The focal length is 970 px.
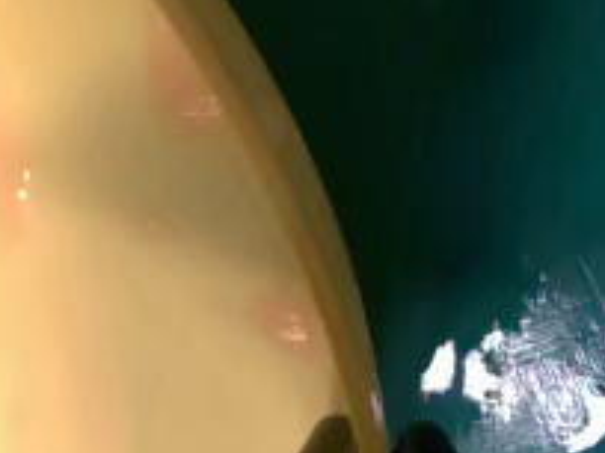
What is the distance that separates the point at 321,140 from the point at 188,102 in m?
0.019

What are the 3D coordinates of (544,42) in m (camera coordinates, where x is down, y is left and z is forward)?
(-0.019, -0.026, 0.099)

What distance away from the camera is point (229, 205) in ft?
0.321

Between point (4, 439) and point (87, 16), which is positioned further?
point (4, 439)

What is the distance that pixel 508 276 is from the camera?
0.112 meters

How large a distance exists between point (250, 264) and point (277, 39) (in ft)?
0.080

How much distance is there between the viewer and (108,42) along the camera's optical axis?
94 millimetres

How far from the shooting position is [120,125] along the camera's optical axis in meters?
0.097

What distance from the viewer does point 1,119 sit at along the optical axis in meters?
0.100

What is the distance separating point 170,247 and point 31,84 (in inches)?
0.85

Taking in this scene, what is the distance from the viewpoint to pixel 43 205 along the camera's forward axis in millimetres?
104

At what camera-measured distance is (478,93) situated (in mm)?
103

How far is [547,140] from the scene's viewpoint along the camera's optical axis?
0.104 meters

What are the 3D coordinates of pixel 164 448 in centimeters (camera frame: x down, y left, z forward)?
(2.4, 1.5, 11.2)

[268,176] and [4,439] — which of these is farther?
[4,439]

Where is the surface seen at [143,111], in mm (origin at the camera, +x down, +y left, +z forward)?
(-12, 15, 96)

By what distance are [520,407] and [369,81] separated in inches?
1.82

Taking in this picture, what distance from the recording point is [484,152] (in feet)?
0.347

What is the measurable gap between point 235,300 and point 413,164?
25 mm

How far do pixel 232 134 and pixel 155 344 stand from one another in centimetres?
2.6
